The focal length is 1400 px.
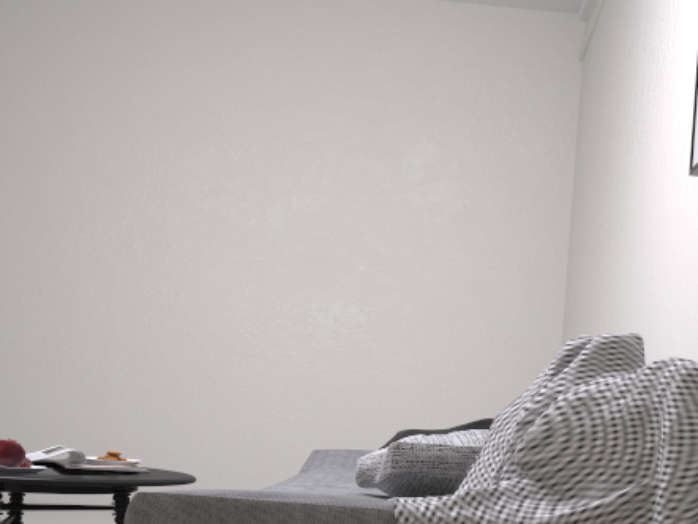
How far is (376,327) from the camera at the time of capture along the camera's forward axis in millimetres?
8551

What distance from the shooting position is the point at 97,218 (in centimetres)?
874

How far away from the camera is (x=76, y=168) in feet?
28.8

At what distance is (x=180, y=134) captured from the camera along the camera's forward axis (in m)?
8.76

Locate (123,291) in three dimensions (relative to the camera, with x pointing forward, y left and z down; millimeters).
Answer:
(8679, 1320, 183)

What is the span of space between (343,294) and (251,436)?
1012 millimetres

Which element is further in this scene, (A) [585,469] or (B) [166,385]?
(B) [166,385]

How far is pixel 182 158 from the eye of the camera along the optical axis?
8.74m

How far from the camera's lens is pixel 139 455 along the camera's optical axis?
337 inches

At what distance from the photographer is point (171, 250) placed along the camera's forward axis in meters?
8.69

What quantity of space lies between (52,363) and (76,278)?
0.52m

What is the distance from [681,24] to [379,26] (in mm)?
4352

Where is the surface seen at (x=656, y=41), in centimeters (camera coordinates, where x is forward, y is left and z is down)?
(516, -113, -82)

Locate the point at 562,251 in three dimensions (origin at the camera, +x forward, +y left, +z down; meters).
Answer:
(8.53, -1.30, -0.07)

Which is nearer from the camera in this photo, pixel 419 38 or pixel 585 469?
pixel 585 469

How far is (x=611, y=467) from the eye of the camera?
7.49 feet

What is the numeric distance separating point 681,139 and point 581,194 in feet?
11.7

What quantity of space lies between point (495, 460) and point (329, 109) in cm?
619

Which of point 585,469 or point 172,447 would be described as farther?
point 172,447

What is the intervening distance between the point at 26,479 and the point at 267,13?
582cm

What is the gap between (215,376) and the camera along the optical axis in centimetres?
858
